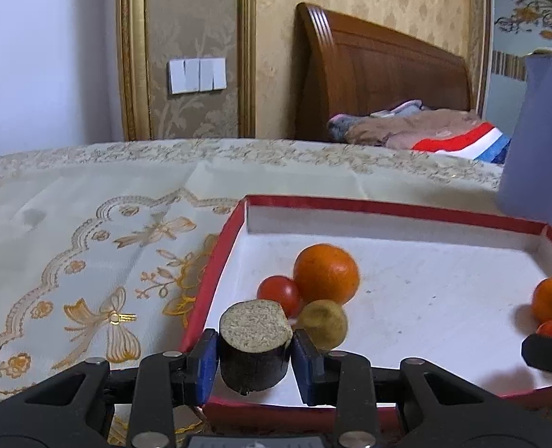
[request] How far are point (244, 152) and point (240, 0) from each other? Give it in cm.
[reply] 64.0
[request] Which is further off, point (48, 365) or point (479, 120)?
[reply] point (479, 120)
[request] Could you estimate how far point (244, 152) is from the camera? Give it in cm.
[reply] 52.7
